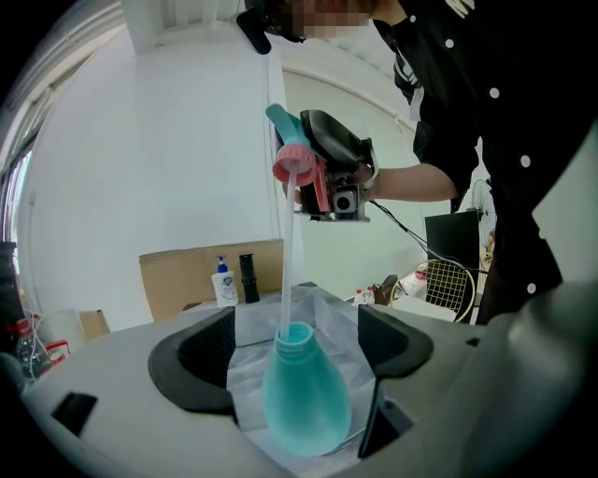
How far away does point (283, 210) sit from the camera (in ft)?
2.013

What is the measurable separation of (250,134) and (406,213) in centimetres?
149.3

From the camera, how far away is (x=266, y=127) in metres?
0.585

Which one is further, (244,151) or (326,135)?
(244,151)

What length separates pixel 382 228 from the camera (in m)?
1.059

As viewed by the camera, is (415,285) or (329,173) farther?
(415,285)

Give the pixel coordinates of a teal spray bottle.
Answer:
(304, 402)

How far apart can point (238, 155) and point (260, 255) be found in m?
0.454

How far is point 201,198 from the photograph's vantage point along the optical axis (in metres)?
0.500

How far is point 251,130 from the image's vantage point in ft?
1.846

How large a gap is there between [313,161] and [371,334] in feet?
0.382

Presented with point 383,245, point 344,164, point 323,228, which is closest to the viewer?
point 344,164

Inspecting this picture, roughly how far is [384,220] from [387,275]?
0.474 metres

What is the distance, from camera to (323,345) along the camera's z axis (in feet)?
1.179

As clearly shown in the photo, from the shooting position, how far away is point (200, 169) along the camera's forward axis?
49.0 centimetres

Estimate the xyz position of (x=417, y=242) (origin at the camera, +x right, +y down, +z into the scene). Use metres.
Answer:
(1.293, 0.062, 1.291)

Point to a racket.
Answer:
[448,285]

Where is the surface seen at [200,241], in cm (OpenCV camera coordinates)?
(-40.1, 1.9, 50.2)

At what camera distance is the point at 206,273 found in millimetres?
498
